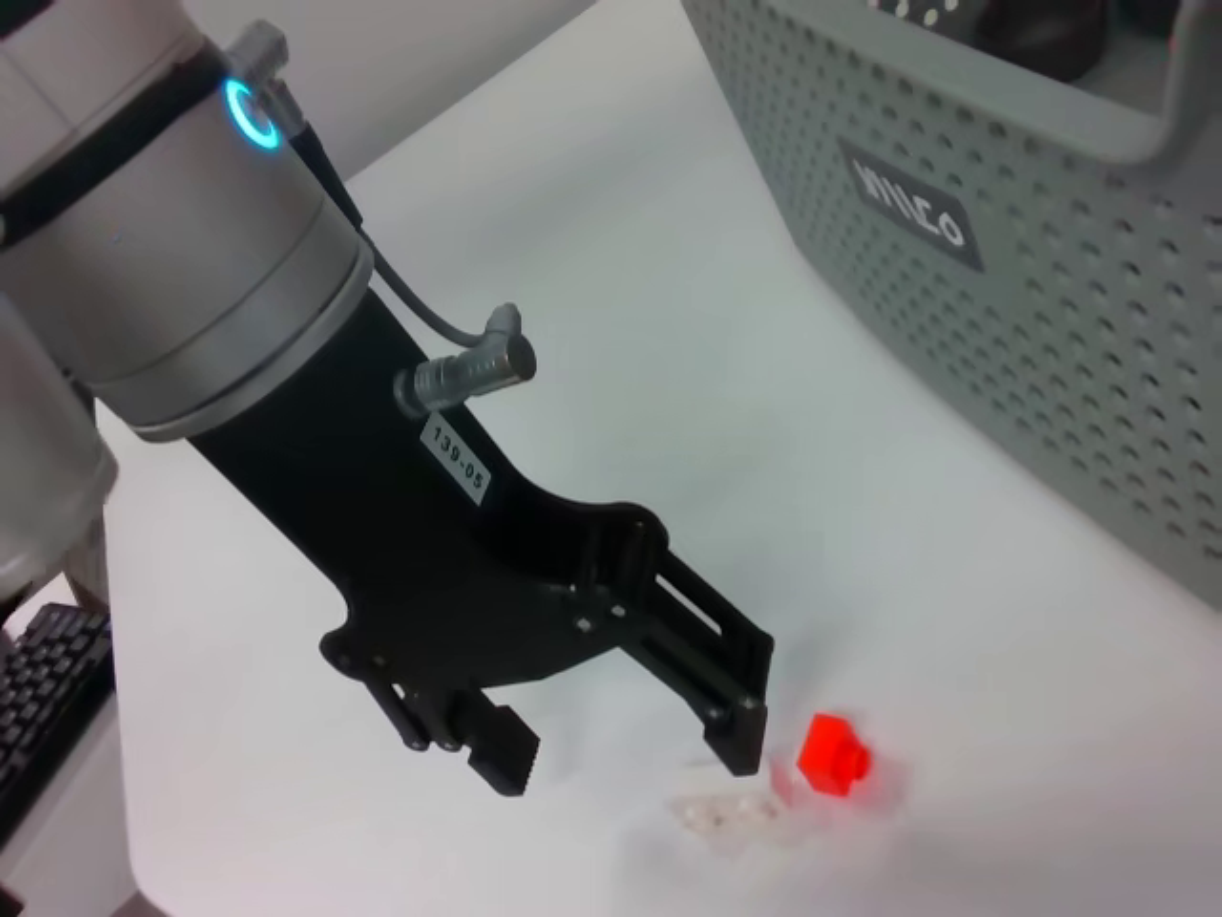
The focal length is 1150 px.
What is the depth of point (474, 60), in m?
0.716
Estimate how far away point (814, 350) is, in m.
0.414
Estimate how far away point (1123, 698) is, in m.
0.288
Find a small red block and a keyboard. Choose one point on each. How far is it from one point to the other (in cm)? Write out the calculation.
Small red block: pixel (833, 759), depth ≈ 29.9 cm
Keyboard: pixel (58, 669), depth ≈ 82.6 cm
Offset in the image plane ≈ 45.8 cm
Depth offset = 82.6 - 29.9 = 52.7 cm
Distance = √(offset in the image plane² + depth offset²) = √(45.8² + 52.7²) = 69.8 cm
